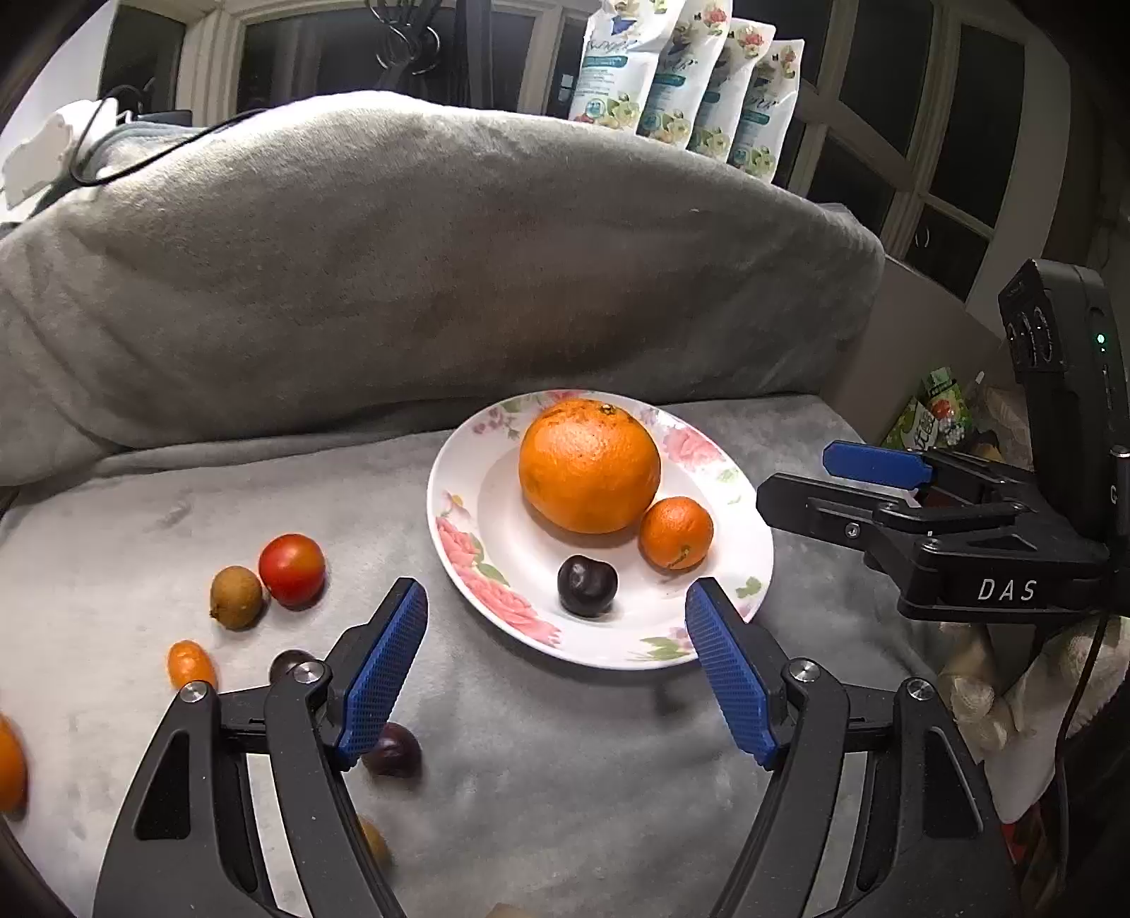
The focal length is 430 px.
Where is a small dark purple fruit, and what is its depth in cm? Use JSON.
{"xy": [397, 757], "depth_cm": 12.4}
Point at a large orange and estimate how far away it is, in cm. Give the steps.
Pixel: (586, 457)
Endpoints: (519, 466), (659, 466)
Size in the image = 659 - 519 = 140 px
Physical size ≈ 6.7 cm
Depth = focal length * physical size / size in the image = 430 * 6.7 / 140 = 20.6 cm
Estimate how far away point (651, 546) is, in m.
0.209
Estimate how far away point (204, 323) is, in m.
0.159
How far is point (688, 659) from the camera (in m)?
0.154
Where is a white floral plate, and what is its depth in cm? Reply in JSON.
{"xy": [496, 546], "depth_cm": 20.3}
